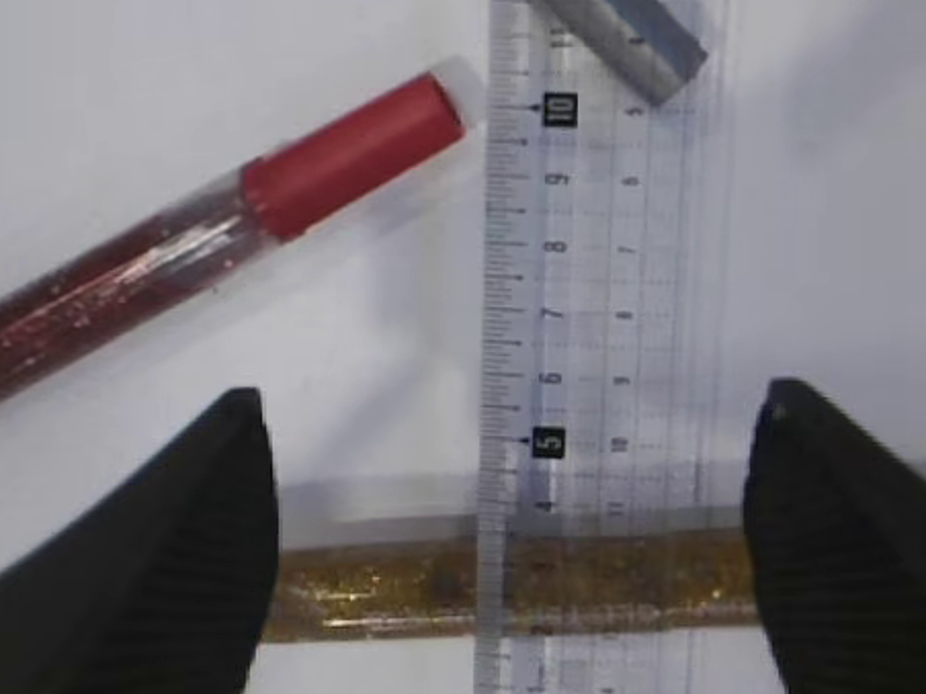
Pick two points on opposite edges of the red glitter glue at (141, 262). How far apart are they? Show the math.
Real size: about 1.3 cm
Edges: (124, 232), (166, 307)
Size in pixels = sqrt((166 - 124)^2 + (307 - 232)^2) = 86 px
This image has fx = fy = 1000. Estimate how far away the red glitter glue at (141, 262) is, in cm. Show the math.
Depth = focal length * real size / size in pixels = 1000 * 1.3 / 86 = 15.1 cm
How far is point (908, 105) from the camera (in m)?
0.16
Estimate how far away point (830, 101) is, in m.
0.16
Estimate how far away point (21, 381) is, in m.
0.16
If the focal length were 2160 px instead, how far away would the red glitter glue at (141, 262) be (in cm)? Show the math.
Depth = focal length * real size / size in pixels = 2160 * 1.3 / 86 = 32.7 cm
